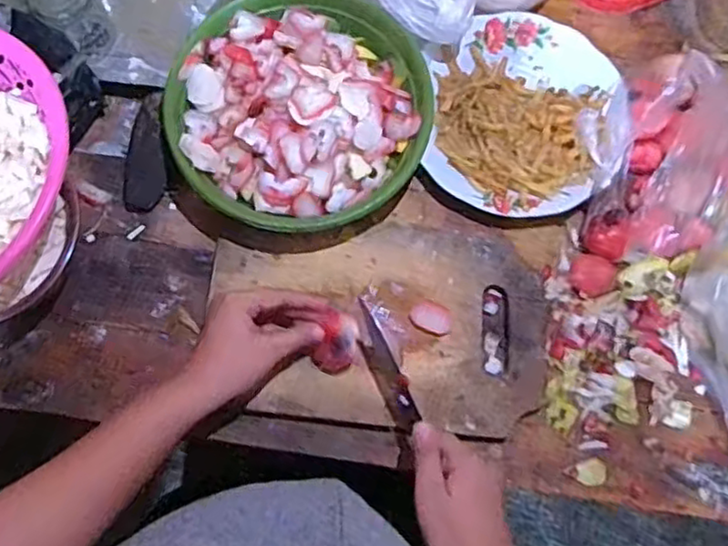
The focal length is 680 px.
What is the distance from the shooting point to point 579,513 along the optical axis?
1388 mm

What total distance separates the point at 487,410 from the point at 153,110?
41.1cm

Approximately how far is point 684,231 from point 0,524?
59.3cm

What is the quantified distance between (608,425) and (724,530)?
37.57 inches

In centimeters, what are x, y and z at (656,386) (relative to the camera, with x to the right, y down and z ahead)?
(24.8, 9.3, 63.8)

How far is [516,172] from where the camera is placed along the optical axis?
2.109ft

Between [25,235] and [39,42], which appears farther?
[39,42]

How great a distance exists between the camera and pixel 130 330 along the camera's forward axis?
2.041 feet

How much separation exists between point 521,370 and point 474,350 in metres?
0.043

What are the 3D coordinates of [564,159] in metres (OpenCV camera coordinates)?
(0.182, -0.109, 0.649)

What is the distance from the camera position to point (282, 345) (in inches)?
21.66

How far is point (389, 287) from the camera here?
0.633 meters

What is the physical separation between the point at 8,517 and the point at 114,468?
0.230 feet

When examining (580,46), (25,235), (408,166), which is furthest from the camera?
(580,46)

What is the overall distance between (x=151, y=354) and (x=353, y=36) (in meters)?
0.362

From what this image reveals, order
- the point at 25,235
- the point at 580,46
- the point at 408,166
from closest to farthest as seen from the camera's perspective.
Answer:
1. the point at 25,235
2. the point at 408,166
3. the point at 580,46

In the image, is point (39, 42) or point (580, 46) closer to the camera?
point (39, 42)

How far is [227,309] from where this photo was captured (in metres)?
0.537

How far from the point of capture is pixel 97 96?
0.641 meters

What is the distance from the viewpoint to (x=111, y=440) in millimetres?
474

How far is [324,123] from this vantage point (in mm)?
572

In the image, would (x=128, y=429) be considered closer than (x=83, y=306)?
Yes

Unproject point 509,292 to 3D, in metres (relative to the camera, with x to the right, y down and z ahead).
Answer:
(0.127, 0.013, 0.638)
